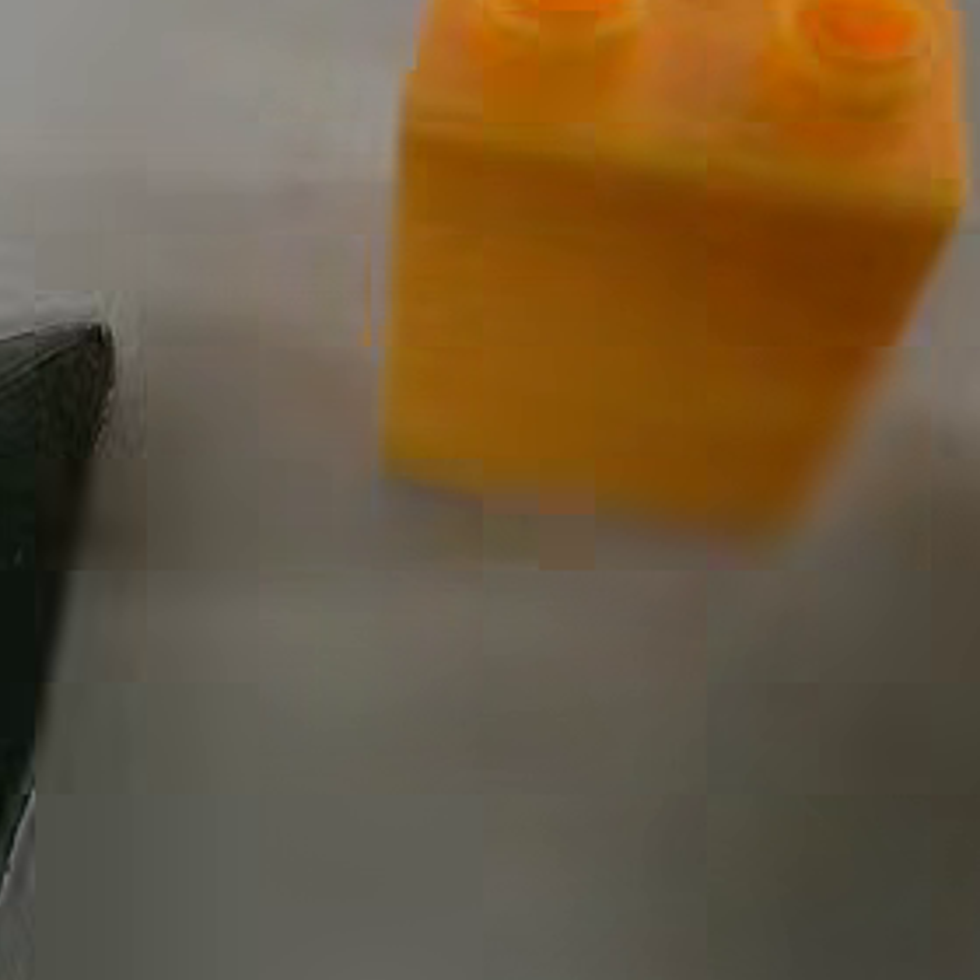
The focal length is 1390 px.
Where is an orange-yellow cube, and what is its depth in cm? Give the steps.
Position in the image: (680, 134)
Opposite edges: (402, 107), (962, 197)
Size in pixels = sqrt((962 - 402)^2 + (197 - 107)^2) = 567 px
Real size: about 3.2 cm
Distance = focal length * real size / size in pixels = 1390 * 3.2 / 567 = 7.8 cm
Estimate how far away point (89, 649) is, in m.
0.091
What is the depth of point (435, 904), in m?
0.083
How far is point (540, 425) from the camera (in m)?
0.095
